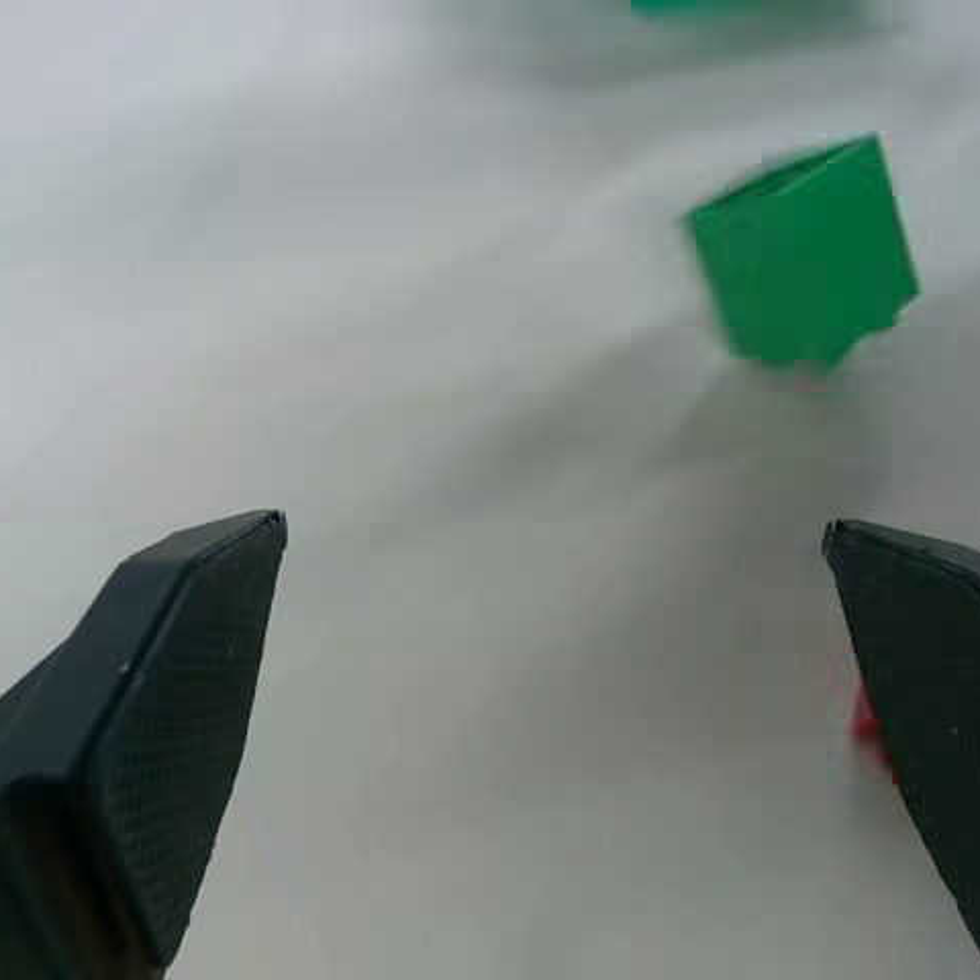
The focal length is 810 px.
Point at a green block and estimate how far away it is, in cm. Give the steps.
Pixel: (801, 246)
Edge pixels: (712, 290), (902, 235)
Span in pixels = √((902 − 712)² + (290 − 235)²) = 198 px
Physical span ≈ 4.5 cm
Distance from the camera = focal length × physical span ÷ span in pixels = 810 × 4.5 ÷ 198 = 18.4 cm
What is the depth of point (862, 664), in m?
0.09
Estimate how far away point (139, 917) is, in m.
0.06
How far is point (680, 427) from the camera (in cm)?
20.2
